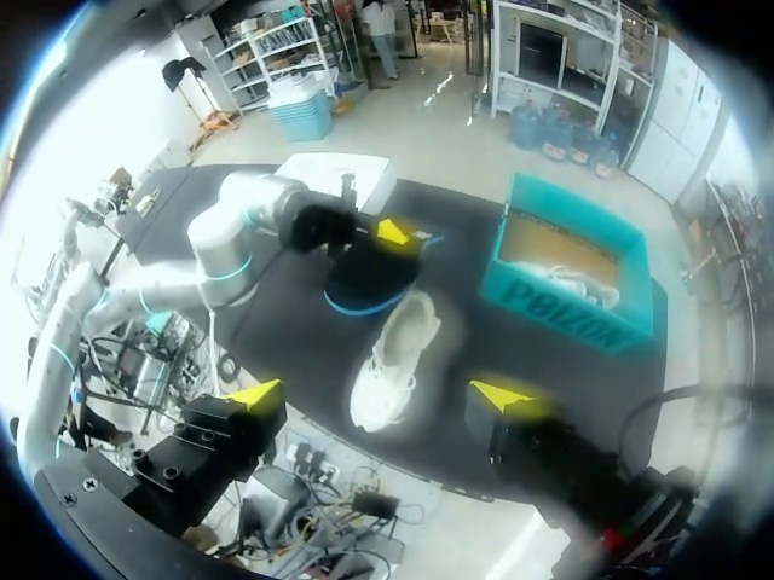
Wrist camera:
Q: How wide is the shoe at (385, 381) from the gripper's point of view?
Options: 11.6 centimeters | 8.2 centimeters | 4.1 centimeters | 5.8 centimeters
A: 8.2 centimeters
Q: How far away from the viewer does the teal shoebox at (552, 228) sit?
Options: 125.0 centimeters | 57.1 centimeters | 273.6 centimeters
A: 57.1 centimeters
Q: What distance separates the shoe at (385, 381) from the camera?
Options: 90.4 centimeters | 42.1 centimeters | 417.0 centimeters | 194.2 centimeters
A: 42.1 centimeters
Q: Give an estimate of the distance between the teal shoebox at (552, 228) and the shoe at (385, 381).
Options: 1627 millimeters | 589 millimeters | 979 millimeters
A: 589 millimeters
